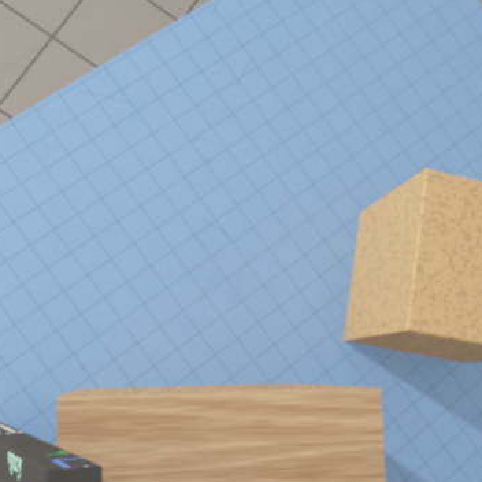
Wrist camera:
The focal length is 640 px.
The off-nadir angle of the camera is 16 degrees.
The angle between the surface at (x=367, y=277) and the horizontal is 90 degrees.
